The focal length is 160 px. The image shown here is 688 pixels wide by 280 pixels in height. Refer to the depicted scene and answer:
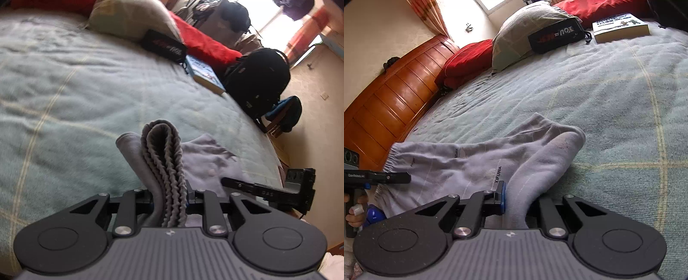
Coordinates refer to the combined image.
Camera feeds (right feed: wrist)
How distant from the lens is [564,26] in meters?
0.420

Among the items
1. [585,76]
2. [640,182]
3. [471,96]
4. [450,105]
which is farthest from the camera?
[450,105]

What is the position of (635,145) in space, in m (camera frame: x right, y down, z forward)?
(0.118, -0.003, 0.120)

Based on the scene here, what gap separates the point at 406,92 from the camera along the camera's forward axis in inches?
40.47

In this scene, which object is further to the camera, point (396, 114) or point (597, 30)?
point (396, 114)

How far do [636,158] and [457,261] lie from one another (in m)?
0.150

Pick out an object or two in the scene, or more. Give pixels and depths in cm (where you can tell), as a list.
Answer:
- black pouch (557, 37): 44.8 cm
- headboard (387, 97): 91.2 cm
- free leg (548, 129): 16.5 cm
- bed (613, 107): 16.7 cm
- book (621, 28)
- beige pillow (522, 32): 53.0 cm

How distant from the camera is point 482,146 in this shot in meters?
0.218

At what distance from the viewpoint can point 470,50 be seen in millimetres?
981

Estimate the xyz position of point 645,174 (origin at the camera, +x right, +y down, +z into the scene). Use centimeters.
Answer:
(11.2, 2.1, 9.9)

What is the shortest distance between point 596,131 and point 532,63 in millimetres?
409

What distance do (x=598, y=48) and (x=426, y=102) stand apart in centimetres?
126.7

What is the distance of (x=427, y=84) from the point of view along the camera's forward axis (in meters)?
1.166

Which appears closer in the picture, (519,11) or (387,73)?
(519,11)

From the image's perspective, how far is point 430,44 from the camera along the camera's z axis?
3.910 feet

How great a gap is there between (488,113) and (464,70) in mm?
704

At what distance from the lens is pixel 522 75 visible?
0.433 meters

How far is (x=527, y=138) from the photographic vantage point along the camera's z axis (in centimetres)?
18.2
